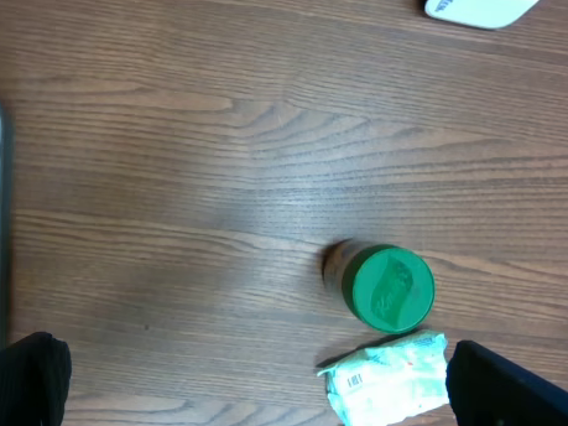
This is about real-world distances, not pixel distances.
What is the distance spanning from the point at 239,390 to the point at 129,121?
27.0 cm

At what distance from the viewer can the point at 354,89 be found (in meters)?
0.388

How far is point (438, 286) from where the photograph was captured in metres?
0.405

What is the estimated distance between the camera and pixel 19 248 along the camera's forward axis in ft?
1.119

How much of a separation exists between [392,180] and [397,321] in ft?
0.471

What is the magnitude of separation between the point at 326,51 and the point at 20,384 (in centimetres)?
37.0

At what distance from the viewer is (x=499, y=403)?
0.080 metres

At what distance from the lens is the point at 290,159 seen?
0.379 meters

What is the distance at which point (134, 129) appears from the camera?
35.6 cm

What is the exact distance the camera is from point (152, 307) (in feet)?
1.186

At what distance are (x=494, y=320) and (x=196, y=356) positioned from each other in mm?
298

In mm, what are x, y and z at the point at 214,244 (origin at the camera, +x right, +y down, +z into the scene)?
(-65, 29, 369)

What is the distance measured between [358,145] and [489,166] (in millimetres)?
136

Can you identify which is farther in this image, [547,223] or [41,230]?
[547,223]

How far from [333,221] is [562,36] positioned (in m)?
0.299

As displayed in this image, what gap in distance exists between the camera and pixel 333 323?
38.9 cm

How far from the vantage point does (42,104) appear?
342 mm

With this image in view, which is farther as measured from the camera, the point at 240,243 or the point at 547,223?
the point at 547,223

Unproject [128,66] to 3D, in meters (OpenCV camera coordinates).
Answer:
(-0.141, -0.133, 0.354)

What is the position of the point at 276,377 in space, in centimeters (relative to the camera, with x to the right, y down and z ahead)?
(-0.8, 15.6, 38.2)

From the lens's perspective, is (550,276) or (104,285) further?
(550,276)
